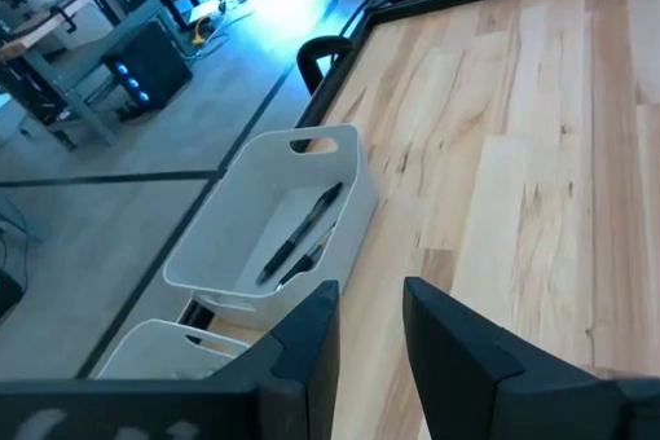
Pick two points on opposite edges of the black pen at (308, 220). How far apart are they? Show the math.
Actual size ~ 14.1 cm
Endpoints: (258, 282), (340, 182)
Size in the image = sqrt((340 - 258)**2 + (282 - 182)**2) = 129 px
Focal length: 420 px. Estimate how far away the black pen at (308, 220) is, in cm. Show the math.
Depth = focal length * actual size / size in the image = 420 * 14.1 / 129 = 45.9 cm
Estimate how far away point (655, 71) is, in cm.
40.5
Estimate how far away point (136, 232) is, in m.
2.241
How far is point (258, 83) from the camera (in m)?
2.919
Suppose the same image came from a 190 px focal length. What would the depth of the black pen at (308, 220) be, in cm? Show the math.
Depth = focal length * actual size / size in the image = 190 * 14.1 / 129 = 20.8 cm
